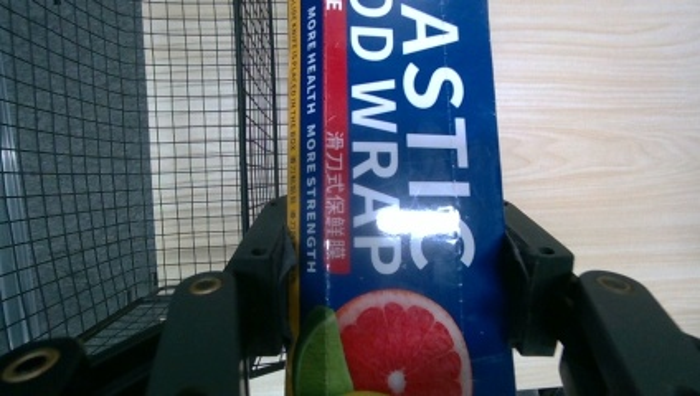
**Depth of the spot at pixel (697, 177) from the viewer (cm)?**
The estimated depth of the spot at pixel (697, 177) from the camera is 37.9 cm.

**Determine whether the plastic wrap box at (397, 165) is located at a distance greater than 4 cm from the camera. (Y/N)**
Y

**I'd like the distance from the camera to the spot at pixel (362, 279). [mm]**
The range from the camera to the spot at pixel (362, 279) is 76 mm.

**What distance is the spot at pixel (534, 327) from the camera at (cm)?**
The z-distance from the camera to the spot at pixel (534, 327) is 7.6 cm.

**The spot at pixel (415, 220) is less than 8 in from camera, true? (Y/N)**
Y

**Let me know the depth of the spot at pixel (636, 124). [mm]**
The distance from the camera to the spot at pixel (636, 124) is 369 mm.

